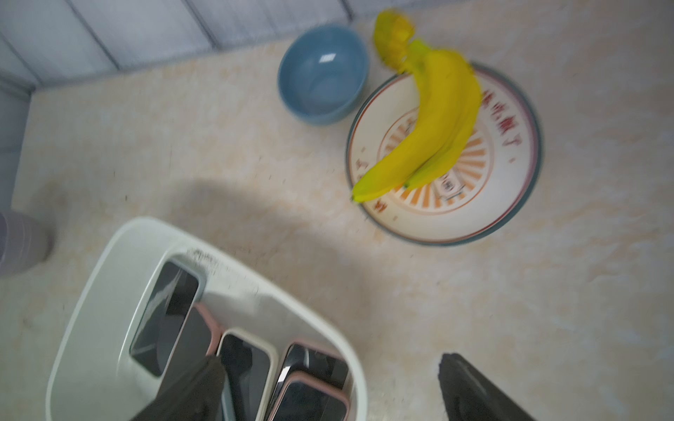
Relative to the TCP, is the phone at (x=310, y=401) off to the right? Return a boolean. -> false
